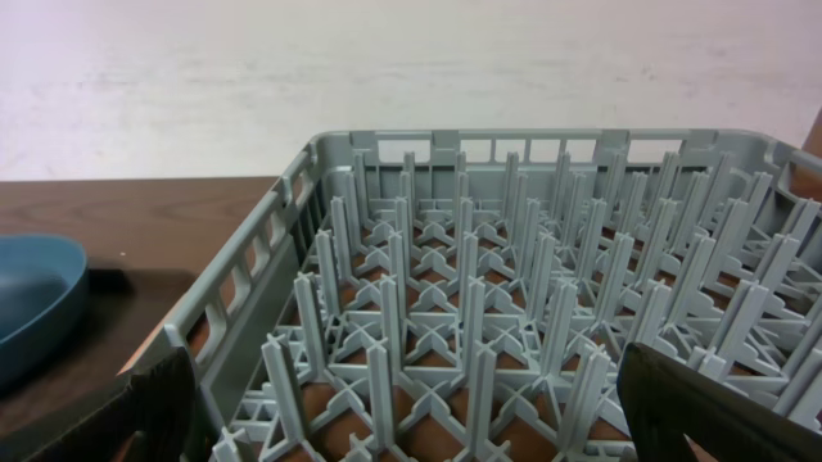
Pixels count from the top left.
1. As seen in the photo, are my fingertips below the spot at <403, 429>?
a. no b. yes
a.
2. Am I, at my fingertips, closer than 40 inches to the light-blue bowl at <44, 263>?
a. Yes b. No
a.
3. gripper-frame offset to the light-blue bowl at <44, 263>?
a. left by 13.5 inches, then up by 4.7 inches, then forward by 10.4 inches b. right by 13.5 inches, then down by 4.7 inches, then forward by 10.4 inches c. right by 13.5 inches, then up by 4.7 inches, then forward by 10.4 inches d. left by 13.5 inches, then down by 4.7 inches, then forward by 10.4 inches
d.
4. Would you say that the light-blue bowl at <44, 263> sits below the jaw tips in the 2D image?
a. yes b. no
b.
